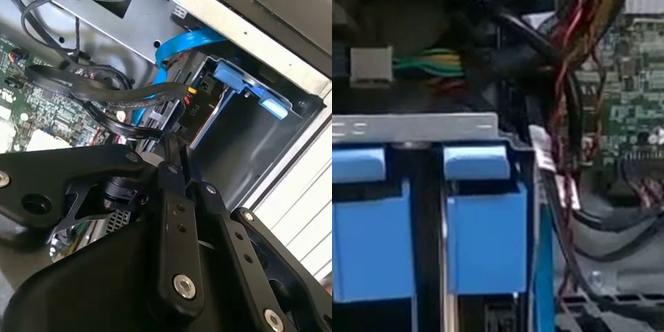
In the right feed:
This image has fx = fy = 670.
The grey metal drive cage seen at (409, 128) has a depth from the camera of 7 inches.
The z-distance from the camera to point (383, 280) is 7 inches.
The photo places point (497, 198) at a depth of 7 inches.
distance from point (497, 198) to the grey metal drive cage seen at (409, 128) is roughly 1 inch
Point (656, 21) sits 12 inches from the camera.
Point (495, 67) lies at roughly 10 inches from the camera.
